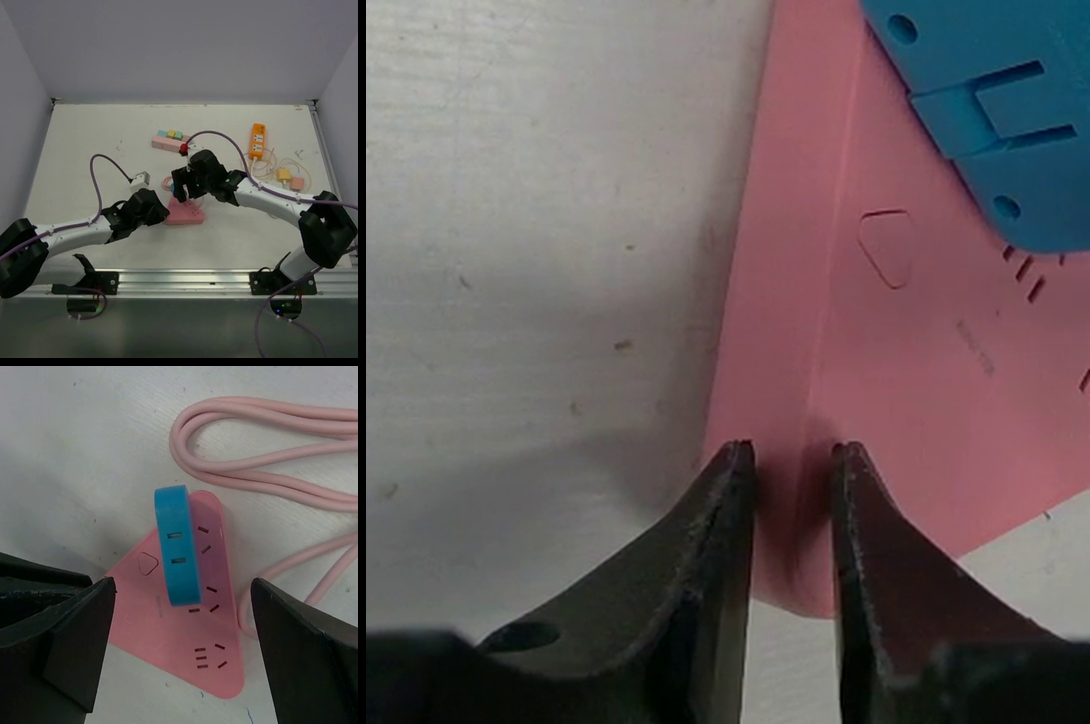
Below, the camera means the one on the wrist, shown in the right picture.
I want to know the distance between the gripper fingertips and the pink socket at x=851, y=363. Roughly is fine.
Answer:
2cm from the fingertips.
